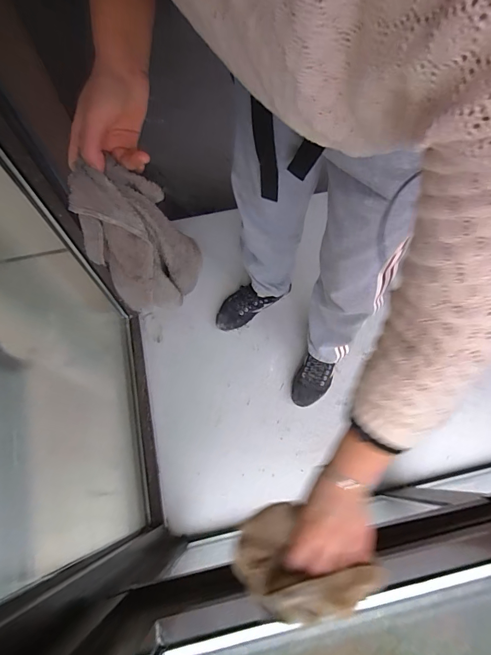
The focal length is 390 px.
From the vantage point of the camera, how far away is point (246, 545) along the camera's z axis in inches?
18.33

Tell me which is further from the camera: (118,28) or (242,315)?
(242,315)

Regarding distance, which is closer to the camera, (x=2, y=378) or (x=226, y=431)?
(x=226, y=431)

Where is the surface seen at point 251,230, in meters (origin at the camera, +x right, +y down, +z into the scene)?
(0.013, -0.214, 0.851)

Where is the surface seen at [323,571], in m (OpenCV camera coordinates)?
(0.082, 0.259, 0.412)

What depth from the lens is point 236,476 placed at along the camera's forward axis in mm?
1029

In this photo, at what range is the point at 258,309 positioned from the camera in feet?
3.767

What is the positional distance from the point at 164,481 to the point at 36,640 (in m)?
0.647

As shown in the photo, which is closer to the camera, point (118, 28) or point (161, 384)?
point (118, 28)

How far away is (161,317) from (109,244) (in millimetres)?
760

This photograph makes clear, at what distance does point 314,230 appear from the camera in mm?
1155

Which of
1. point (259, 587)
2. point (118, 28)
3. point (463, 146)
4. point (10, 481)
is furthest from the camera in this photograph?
point (10, 481)

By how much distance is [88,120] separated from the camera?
0.386 metres

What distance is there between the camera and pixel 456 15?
0.483ft

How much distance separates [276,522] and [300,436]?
0.640 meters

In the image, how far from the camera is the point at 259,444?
1.061 metres

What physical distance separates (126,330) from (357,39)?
105.0 centimetres

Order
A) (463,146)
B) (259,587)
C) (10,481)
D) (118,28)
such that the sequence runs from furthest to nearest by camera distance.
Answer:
(10,481) > (259,587) > (118,28) > (463,146)

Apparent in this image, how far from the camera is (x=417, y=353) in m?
0.319

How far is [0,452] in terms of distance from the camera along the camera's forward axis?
1327 millimetres

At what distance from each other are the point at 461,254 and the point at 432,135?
8.0 cm

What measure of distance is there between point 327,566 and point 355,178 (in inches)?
19.65

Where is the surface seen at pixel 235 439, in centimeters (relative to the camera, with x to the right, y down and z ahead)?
(-2.8, 30.8, 107.0)
